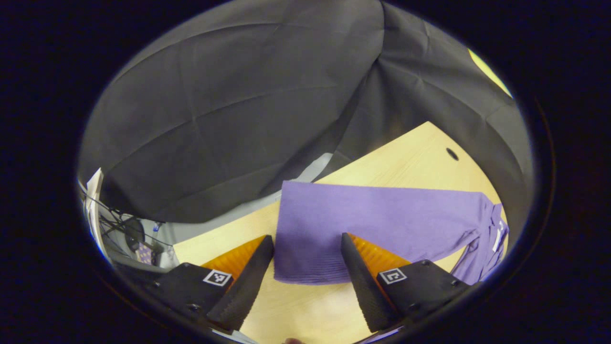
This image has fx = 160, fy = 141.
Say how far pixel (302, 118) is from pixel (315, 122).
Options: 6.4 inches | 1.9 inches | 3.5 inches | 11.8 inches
3.5 inches
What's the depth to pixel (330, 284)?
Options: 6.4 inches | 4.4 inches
4.4 inches
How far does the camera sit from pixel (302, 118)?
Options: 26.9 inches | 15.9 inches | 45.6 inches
26.9 inches
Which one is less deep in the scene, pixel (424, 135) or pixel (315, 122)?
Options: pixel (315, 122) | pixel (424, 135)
pixel (424, 135)
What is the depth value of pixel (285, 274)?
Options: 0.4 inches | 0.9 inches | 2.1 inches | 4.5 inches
4.5 inches
